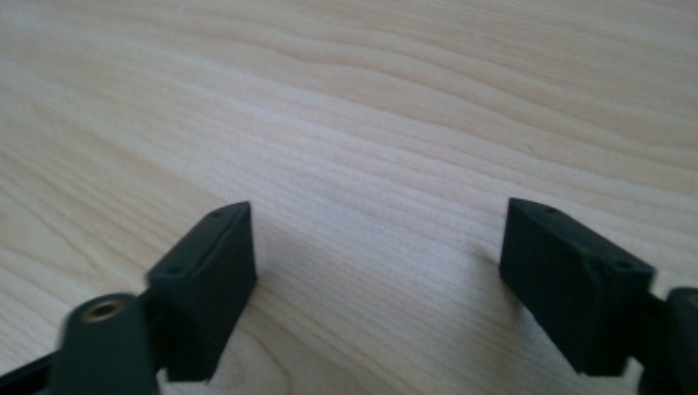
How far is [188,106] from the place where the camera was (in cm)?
13.8

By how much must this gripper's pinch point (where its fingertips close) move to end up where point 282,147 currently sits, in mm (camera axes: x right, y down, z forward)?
(-32, -24, 15)

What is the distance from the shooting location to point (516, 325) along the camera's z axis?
97mm

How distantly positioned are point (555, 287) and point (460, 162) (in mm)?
61

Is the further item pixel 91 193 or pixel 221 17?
pixel 221 17

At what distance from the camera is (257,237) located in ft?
0.36

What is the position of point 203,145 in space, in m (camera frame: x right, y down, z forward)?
(-0.052, -0.019, 0.128)

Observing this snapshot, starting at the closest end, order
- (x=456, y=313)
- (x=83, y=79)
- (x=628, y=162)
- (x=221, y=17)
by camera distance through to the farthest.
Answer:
(x=456, y=313) → (x=628, y=162) → (x=83, y=79) → (x=221, y=17)

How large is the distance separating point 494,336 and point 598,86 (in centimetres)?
11.2

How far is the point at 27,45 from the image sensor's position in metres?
0.16

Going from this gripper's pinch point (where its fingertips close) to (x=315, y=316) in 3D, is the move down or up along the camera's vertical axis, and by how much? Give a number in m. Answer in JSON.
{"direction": "down", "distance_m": 0.026}

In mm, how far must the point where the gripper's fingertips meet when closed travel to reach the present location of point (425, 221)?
15

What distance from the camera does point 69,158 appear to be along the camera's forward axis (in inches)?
4.94

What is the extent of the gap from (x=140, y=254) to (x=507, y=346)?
0.11m

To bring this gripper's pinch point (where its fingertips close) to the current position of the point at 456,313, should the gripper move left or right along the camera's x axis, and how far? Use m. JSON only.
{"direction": "right", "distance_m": 0.021}

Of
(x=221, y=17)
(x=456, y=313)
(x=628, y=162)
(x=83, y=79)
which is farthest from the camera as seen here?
(x=221, y=17)

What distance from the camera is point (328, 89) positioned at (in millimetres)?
142

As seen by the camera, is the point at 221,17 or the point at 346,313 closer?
the point at 346,313

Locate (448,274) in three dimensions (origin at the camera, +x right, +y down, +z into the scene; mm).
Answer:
(29, 22, 104)

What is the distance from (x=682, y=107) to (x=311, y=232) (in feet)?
0.49

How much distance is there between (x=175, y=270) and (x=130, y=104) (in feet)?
0.34

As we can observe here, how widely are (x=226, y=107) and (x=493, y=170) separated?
0.330 ft

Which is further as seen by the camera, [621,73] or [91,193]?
[621,73]

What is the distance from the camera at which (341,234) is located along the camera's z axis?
111mm

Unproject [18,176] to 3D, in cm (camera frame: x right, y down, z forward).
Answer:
(-11.3, -0.7, 12.2)

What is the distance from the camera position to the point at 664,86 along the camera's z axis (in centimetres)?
14.2

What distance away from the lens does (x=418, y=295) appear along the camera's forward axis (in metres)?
0.10
